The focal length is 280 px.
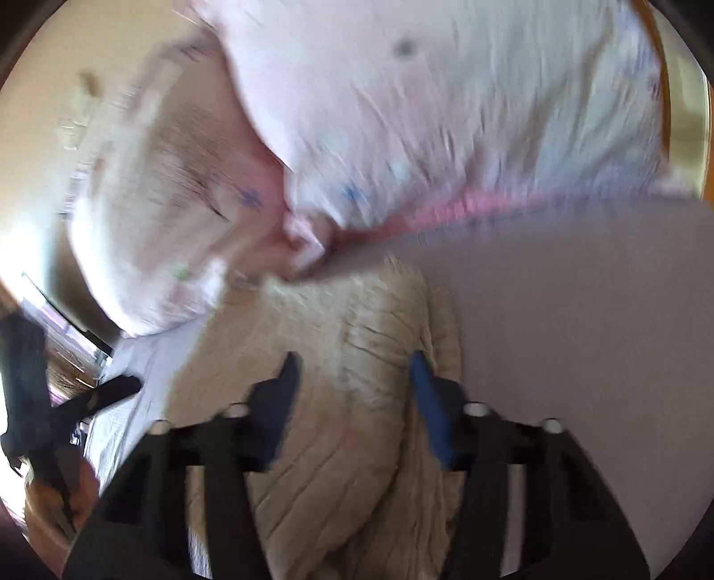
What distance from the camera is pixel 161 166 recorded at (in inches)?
8.20

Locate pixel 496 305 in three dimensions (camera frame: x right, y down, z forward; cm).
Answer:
(11.6, 0.8, 19.6)

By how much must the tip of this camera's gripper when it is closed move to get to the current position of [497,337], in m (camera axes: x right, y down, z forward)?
(0.108, -0.006, 0.053)

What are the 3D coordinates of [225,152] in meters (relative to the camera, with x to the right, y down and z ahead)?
(-0.126, -0.144, 0.225)

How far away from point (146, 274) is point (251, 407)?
0.943ft

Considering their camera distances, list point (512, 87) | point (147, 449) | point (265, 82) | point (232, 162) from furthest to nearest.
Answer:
point (232, 162) > point (265, 82) > point (512, 87) > point (147, 449)

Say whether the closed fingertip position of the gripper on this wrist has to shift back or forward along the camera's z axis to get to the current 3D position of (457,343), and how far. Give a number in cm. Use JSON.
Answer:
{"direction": "forward", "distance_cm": 6.4}

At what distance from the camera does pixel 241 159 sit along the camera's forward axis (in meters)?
0.234

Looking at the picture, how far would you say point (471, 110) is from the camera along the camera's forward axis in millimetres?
156

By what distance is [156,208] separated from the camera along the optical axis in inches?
8.94

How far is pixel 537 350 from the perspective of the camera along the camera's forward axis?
6.32 inches

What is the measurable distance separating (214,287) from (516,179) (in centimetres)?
32.3

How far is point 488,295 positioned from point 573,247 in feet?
0.324

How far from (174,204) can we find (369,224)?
8.06 inches

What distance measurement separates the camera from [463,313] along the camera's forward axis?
0.678 ft

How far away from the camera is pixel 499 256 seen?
21.6 centimetres

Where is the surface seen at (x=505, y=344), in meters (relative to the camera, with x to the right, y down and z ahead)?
(0.114, 0.036, 0.176)

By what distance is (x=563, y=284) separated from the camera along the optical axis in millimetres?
173

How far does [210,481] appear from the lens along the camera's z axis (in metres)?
0.048

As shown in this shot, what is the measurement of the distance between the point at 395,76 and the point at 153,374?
1.722 feet

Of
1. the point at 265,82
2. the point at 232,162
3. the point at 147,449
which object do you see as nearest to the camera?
the point at 147,449

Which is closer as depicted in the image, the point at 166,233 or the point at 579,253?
the point at 579,253

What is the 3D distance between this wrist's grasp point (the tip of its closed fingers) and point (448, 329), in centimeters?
10.3

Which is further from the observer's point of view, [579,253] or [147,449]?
[579,253]

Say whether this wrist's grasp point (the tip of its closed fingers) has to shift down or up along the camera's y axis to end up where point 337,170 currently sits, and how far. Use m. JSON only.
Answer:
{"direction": "up", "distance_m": 0.143}

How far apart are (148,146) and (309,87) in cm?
18.3

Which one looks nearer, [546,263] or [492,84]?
[492,84]
